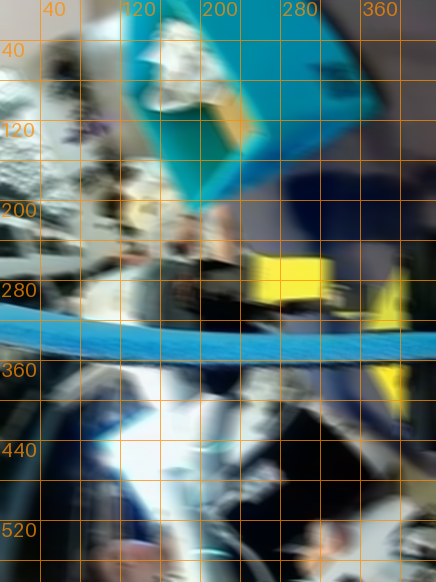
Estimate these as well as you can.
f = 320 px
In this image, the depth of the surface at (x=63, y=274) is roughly 291.3 in.
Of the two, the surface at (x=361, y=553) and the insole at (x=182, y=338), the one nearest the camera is the insole at (x=182, y=338).
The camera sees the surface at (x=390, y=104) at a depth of 9.3 in.
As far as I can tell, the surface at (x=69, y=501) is 181.0 in from the camera.
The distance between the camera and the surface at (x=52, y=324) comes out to 2.3 in.
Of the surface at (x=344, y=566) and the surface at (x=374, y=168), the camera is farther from the surface at (x=344, y=566).
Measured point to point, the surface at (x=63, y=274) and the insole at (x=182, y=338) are 327.6 in apart.
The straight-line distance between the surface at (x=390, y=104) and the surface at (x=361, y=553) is 127.4 in.
